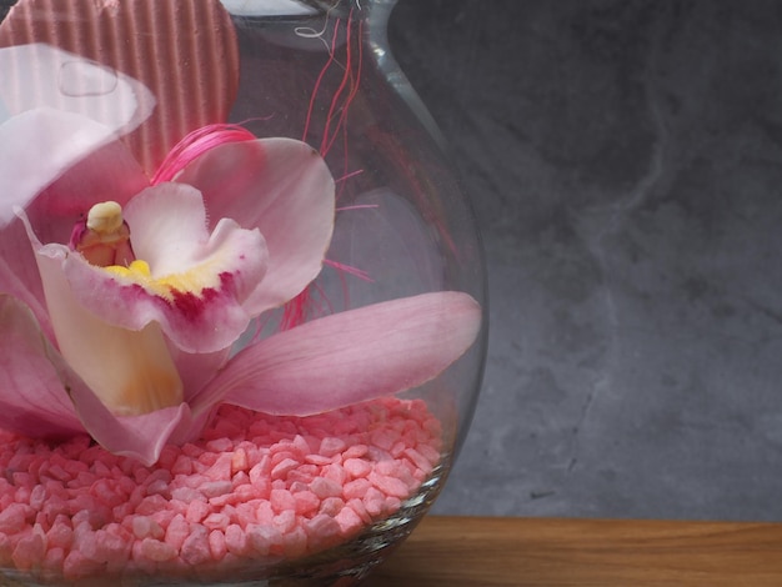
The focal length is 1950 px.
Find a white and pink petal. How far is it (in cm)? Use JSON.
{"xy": [176, 274], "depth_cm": 32.2}
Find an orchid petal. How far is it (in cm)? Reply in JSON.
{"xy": [349, 355], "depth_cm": 33.9}
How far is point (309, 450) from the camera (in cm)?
33.3
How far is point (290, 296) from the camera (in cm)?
34.1
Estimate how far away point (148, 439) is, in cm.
31.8
